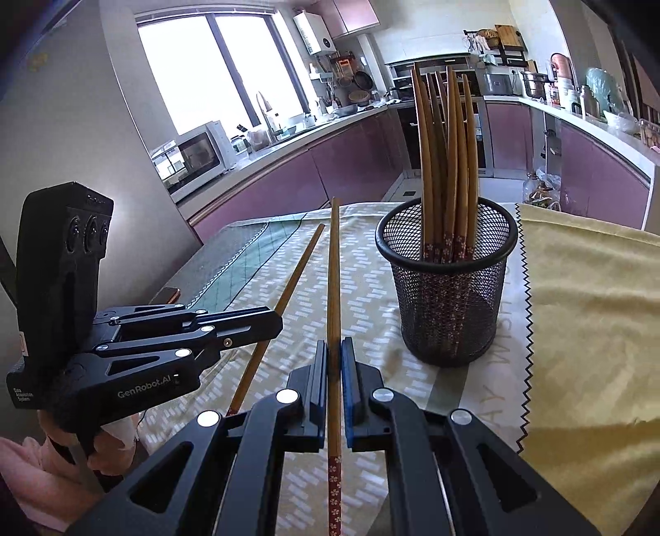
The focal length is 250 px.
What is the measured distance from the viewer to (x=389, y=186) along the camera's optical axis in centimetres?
207.4

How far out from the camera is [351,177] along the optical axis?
1.52 meters

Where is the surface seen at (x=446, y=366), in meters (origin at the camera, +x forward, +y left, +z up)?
(0.169, -0.086, -0.061)

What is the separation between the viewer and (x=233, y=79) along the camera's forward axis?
4.341 ft

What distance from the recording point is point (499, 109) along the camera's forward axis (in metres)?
1.38

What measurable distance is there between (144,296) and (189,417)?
479 millimetres

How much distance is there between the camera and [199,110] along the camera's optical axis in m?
1.18

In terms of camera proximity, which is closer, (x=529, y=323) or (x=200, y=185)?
(x=529, y=323)

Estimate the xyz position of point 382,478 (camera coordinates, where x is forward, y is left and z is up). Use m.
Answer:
(0.124, -0.033, -0.123)

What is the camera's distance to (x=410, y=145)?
6.782ft

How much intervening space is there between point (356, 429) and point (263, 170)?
1.04 metres

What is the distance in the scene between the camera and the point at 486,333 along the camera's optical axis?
15.4 cm

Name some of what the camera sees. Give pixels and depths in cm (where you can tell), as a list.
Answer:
- yellow cloth [586,309]
- phone [167,295]: 40.7 cm

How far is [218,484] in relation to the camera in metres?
0.05

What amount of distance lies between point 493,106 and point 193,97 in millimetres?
2291

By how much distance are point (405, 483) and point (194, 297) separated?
0.42m

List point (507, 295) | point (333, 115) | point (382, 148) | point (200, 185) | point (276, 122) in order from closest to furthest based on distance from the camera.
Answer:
1. point (507, 295)
2. point (200, 185)
3. point (276, 122)
4. point (333, 115)
5. point (382, 148)

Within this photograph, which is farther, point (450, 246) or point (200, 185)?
point (200, 185)
